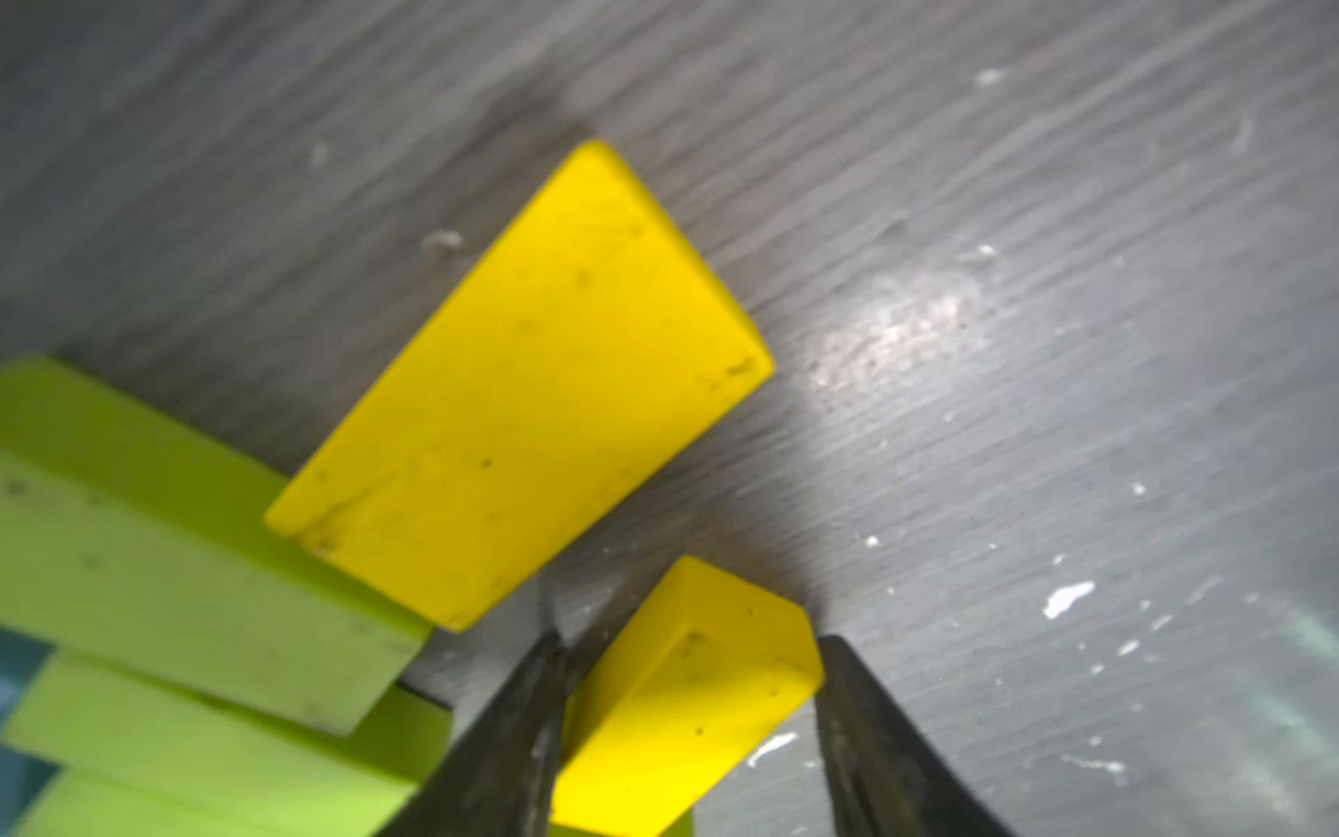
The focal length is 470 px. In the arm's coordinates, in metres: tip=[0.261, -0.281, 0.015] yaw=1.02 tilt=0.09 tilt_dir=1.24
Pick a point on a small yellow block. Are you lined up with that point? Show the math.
Small yellow block: at (689, 696)
Where the gripper would land: (681, 667)
Offset right in the picture ≈ 0.000 m
Offset up in the picture ≈ 0.013 m, after correcting for the viewing angle (in raw pixels, the point is below the landing spot)
Picture right, in the arm's axes = (cos(yaw), sin(yaw)) = (cos(1.02), sin(1.02)) = (0.523, 0.852)
Picture up, in the arm's axes = (-sin(yaw), cos(yaw)) = (-0.852, 0.523)
Move = offset right · picture right + offset up · picture up = 0.000 · (0.523, 0.852) + 0.013 · (-0.852, 0.523) = (-0.011, 0.007) m
Goal = tip + move = (0.261, -0.281) + (-0.011, 0.007) = (0.250, -0.274) m
Distance to move = √((-0.011)² + 0.007²) = 0.013 m
Lined up (within 0.02 m)? 0.013 < 0.02, so yes
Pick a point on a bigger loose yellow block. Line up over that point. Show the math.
Bigger loose yellow block: at (528, 391)
Where the gripper would land: (681, 667)
Offset right in the picture ≈ -0.017 m
Offset up in the picture ≈ 0.067 m
Picture right, in the arm's axes = (cos(yaw), sin(yaw)) = (cos(1.02), sin(1.02)) = (0.523, 0.852)
Picture up, in the arm's axes = (-sin(yaw), cos(yaw)) = (-0.852, 0.523)
Move = offset right · picture right + offset up · picture up = -0.017 · (0.523, 0.852) + 0.067 · (-0.852, 0.523) = (-0.066, 0.021) m
Goal = tip + move = (0.261, -0.281) + (-0.066, 0.021) = (0.195, -0.260) m
Distance to move = √((-0.066)² + 0.021²) = 0.069 m
Lined up before moving (within 0.02 m)? 0.069 ≥ 0.02, so no
